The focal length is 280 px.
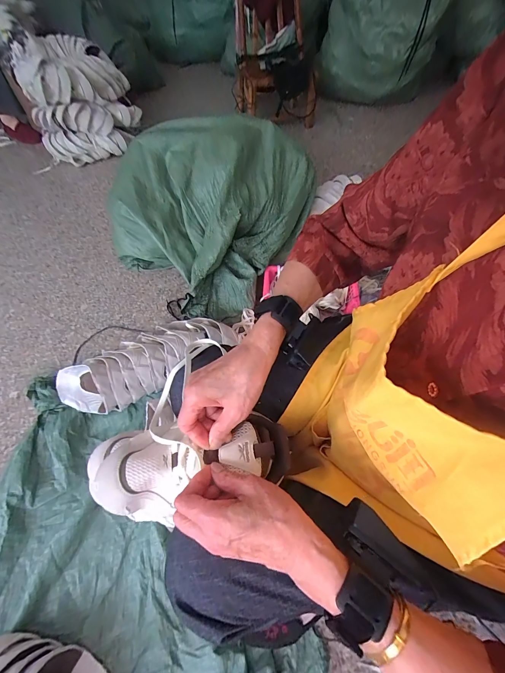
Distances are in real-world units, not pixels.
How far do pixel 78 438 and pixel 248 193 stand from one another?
2.678ft

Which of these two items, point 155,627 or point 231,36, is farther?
point 231,36

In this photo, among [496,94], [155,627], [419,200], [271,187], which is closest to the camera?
[496,94]

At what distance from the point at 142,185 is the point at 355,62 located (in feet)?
2.99

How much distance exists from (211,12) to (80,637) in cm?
138.9

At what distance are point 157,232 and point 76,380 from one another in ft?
1.58

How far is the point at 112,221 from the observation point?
2.797 ft

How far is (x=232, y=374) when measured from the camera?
0.29 meters

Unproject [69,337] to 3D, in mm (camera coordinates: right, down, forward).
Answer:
(-574, 3, 872)

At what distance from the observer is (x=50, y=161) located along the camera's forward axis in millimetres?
1063

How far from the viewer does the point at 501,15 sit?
98.2 cm

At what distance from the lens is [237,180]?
0.77 meters

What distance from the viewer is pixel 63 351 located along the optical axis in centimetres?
85.3

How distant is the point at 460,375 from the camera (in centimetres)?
20.9

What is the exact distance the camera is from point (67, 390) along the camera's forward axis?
760 millimetres

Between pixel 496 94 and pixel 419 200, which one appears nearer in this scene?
pixel 496 94

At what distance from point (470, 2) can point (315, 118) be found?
1.873 ft

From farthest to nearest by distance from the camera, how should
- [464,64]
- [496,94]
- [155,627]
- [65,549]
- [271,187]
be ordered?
1. [464,64]
2. [271,187]
3. [65,549]
4. [155,627]
5. [496,94]

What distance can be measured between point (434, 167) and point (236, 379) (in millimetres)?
265

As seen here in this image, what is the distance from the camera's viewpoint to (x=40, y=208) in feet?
3.49

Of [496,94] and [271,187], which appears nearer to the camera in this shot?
[496,94]

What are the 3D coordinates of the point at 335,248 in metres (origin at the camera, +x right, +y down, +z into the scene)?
(0.104, -0.110, 0.349)

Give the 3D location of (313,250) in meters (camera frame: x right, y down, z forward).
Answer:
(0.076, -0.107, 0.345)
